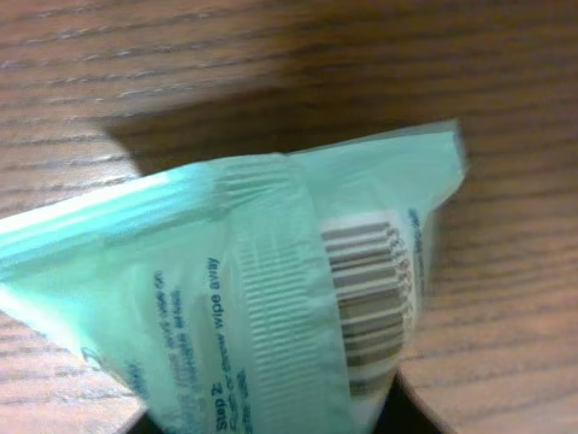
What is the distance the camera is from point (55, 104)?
83 mm

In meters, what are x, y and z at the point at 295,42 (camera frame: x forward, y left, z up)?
(0.077, -0.001, 0.035)

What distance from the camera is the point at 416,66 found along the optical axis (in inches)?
3.09

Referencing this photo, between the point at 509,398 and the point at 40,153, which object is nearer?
the point at 40,153

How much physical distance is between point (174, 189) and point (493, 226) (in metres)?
0.073

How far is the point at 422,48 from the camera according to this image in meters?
0.077

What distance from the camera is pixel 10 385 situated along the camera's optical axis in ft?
0.370

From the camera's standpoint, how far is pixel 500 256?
0.309 ft

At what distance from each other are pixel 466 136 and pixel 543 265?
0.039m

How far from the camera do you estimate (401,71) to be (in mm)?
79

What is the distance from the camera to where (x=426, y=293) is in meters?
0.098

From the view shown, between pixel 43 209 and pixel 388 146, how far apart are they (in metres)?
0.080

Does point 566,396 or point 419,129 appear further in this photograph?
point 566,396

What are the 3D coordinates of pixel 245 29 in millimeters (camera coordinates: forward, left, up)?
(76, 9, 37)

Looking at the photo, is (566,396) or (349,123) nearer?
(349,123)

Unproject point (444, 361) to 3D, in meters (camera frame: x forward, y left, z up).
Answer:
(0.106, -0.042, -0.039)

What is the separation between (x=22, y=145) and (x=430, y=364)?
115 millimetres

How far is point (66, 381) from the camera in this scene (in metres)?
0.112

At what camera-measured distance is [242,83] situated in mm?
80

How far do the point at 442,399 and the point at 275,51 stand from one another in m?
0.103
